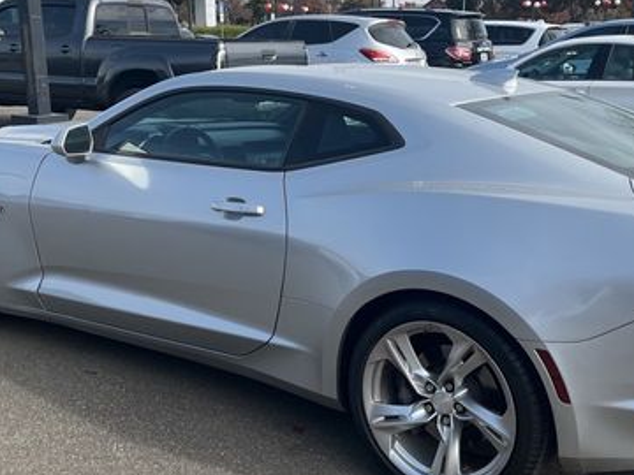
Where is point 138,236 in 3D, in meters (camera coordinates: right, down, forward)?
(-0.77, 0.00, 4.06)

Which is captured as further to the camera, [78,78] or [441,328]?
[78,78]

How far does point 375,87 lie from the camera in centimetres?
368

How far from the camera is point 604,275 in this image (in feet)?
9.17

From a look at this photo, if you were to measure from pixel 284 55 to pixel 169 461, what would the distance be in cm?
818

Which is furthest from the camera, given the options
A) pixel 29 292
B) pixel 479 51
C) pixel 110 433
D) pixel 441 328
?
pixel 479 51

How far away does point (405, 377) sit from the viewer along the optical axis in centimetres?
325

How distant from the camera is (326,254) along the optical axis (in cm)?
341

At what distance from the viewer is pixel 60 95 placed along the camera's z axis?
471 inches

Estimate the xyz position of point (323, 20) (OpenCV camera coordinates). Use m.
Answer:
(0.10, -3.46, 14.71)

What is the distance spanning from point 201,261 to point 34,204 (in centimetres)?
112

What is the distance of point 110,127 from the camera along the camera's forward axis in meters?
4.39

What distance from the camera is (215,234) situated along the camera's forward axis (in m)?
3.77

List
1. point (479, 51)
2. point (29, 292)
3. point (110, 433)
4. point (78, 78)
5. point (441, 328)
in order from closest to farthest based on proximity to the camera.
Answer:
point (441, 328) → point (110, 433) → point (29, 292) → point (78, 78) → point (479, 51)

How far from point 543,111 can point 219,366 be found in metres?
1.73

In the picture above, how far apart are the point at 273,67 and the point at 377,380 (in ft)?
5.20

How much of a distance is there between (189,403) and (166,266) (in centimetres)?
63

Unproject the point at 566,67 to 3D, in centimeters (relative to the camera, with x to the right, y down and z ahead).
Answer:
(269, -184, 983)

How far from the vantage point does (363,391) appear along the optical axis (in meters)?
3.36

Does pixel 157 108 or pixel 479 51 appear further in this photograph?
pixel 479 51

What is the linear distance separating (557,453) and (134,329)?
2.01 meters

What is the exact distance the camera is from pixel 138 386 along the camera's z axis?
169 inches

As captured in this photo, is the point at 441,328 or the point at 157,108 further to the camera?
the point at 157,108
